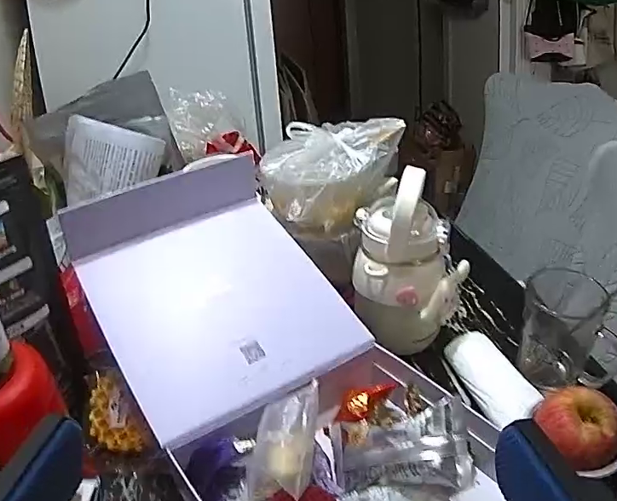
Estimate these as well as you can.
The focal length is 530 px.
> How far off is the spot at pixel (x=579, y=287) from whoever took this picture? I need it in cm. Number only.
47.7
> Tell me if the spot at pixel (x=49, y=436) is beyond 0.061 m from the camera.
yes
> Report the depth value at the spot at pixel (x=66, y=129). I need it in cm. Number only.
62.4
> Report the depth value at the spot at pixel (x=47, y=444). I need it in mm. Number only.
91
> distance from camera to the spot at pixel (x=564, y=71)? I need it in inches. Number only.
74.1
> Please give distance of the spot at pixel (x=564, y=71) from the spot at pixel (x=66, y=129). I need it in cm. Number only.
195.1
